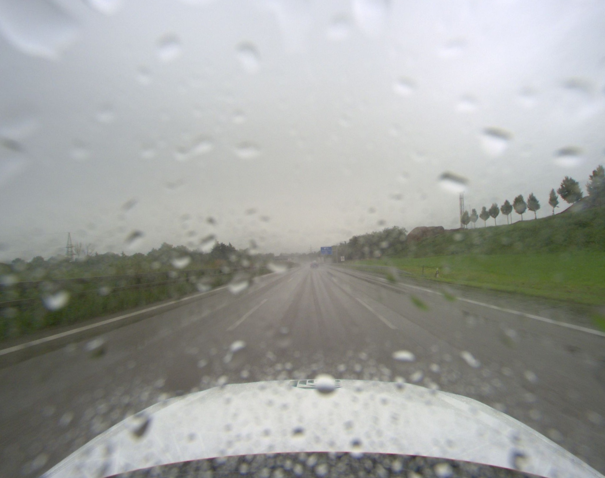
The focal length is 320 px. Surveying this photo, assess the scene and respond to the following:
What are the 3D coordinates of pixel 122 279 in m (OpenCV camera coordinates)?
(-6.72, 1.51, 11.86)

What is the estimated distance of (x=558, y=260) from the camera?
27284 mm

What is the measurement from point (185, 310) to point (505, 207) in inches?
2907

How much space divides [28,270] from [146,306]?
3712 mm

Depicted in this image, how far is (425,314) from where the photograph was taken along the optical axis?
8494mm

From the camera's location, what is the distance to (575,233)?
119ft

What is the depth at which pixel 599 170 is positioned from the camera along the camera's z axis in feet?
139

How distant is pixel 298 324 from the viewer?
24.7 feet

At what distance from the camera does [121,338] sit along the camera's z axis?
657 centimetres

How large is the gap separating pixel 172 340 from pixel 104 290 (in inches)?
224

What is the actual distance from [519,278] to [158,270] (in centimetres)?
2131

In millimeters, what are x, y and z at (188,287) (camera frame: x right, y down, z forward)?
(-6027, 2567, 16690)

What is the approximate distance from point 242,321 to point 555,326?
7.25m

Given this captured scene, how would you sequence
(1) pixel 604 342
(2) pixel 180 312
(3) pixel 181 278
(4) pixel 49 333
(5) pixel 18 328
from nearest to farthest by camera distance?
(1) pixel 604 342 → (5) pixel 18 328 → (4) pixel 49 333 → (2) pixel 180 312 → (3) pixel 181 278

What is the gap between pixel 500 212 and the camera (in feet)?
232

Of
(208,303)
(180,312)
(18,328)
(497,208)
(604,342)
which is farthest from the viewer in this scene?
(497,208)

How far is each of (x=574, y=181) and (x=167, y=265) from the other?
5699cm

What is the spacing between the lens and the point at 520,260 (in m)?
32.9

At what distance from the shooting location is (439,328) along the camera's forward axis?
22.4ft

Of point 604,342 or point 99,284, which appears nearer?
point 604,342

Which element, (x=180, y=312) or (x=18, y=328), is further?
(x=180, y=312)

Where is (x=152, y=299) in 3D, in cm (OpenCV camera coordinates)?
(-600, 243, 1270)

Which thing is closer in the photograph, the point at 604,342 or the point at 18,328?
the point at 604,342
